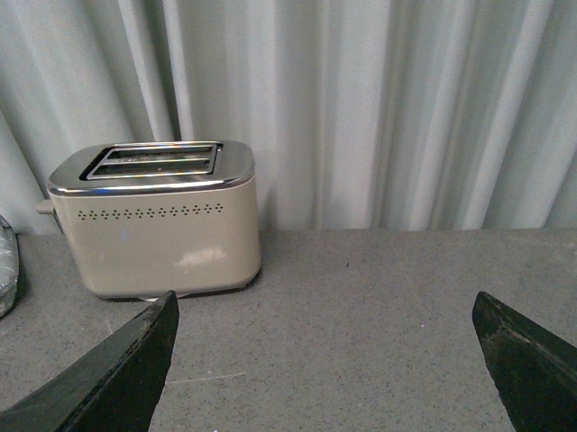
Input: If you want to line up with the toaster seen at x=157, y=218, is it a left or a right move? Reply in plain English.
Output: Measured against the claw, the toaster seen at x=157, y=218 lies left.
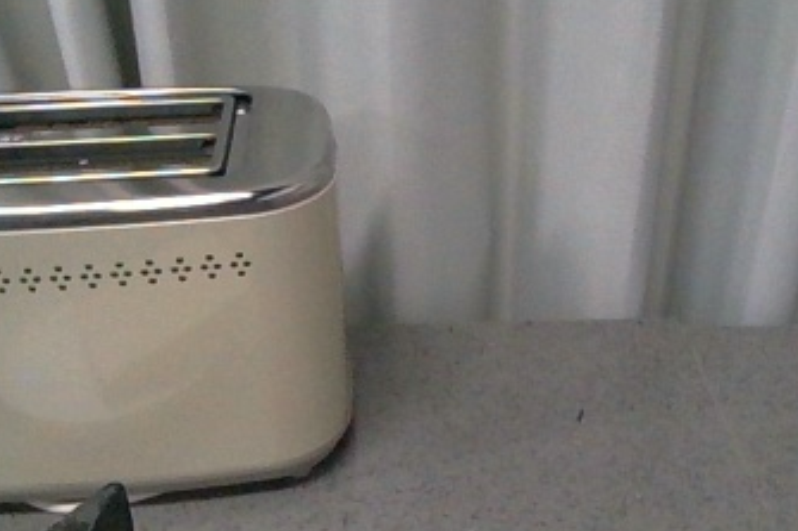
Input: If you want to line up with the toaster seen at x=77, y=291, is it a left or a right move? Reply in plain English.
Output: Measured against the claw, the toaster seen at x=77, y=291 lies left.
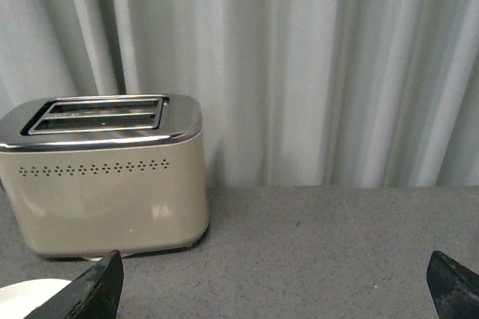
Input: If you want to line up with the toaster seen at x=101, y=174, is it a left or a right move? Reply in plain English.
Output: Measured against the claw, the toaster seen at x=101, y=174 lies left.
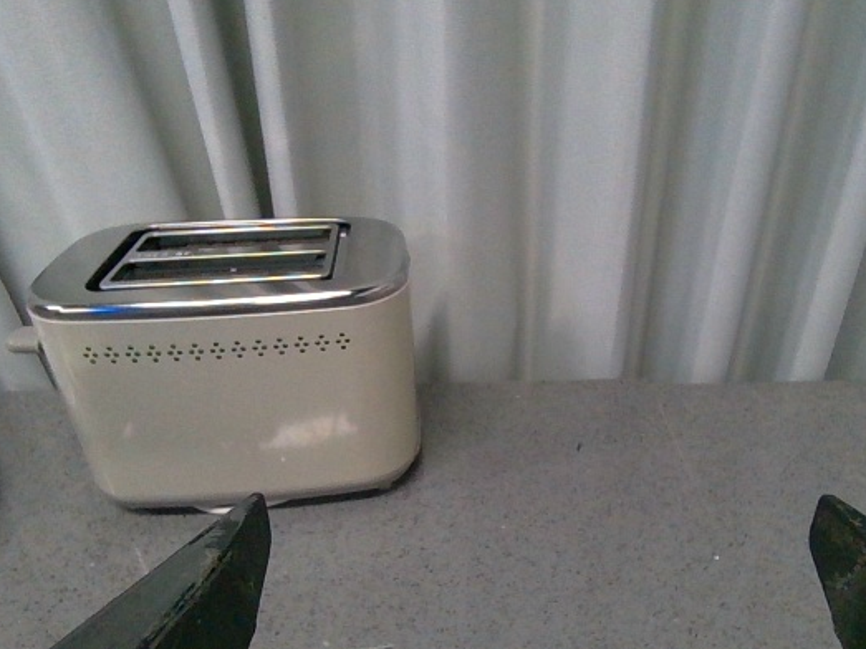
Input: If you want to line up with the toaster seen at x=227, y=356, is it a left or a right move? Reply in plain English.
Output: Measured against the claw, the toaster seen at x=227, y=356 lies left.
